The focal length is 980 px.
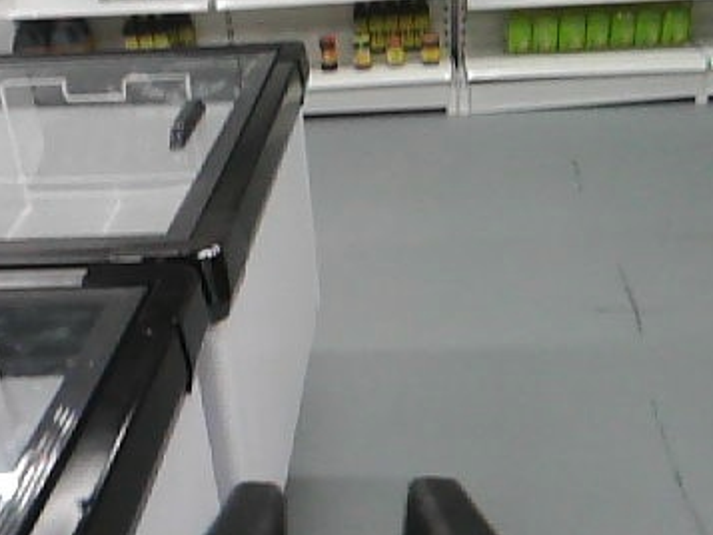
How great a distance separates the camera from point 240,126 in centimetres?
136.3

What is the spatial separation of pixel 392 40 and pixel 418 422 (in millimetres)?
2219

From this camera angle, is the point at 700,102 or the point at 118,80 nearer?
the point at 118,80

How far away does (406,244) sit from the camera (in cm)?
293.0

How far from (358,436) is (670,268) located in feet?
3.593

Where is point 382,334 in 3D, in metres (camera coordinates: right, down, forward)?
(0.065, 0.169, 2.478)

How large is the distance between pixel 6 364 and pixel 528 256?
6.718 ft

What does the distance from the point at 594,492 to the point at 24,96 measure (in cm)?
125.1

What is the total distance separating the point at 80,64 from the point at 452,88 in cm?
241.1

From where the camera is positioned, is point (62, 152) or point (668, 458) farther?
point (668, 458)

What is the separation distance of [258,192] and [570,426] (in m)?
1.125

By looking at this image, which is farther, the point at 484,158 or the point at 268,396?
the point at 484,158

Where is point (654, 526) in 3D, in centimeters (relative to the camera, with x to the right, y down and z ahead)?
(54.4, 47.4, 180.4)

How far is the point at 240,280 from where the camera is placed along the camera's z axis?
1092 millimetres

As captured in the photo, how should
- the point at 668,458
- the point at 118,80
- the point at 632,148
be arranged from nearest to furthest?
the point at 118,80 → the point at 668,458 → the point at 632,148

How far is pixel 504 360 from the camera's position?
7.666 feet

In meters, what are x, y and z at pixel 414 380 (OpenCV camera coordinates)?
(0.134, 0.262, 2.280)

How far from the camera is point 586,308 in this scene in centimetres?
253.0

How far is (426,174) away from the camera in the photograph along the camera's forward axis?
11.218ft

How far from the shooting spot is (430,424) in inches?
83.53

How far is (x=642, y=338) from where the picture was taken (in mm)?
2382

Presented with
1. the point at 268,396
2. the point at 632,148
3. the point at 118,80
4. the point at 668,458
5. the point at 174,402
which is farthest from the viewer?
the point at 632,148

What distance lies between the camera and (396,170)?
3.478 meters
